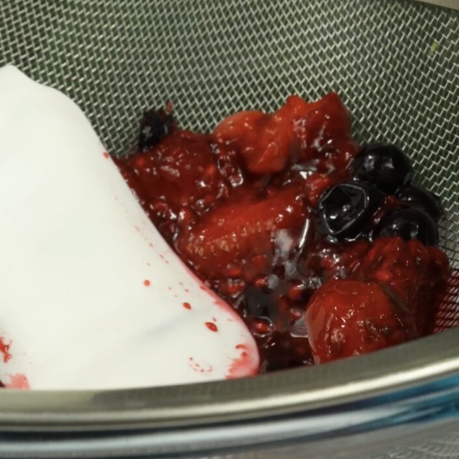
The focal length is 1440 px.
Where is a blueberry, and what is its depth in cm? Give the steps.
Pixel: (348, 209)
Edges: (320, 231), (376, 187)
Size in pixels = sqrt((376 - 320)**2 + (231 - 187)**2) = 71 px
Real size ~ 1.4 cm
Distance from the camera = focal length * real size / size in pixels = 1440 * 1.4 / 71 = 28.4 cm
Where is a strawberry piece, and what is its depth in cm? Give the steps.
Pixel: (291, 136)
Edges: (215, 138), (349, 132)
Size in pixels = sqrt((349 - 215)**2 + (138 - 132)**2) = 134 px
Real size ~ 2.8 cm
Distance from the camera = focal length * real size / size in pixels = 1440 * 2.8 / 134 = 30.1 cm
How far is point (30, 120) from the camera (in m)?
0.272
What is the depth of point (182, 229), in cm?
29.4
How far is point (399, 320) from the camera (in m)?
0.245
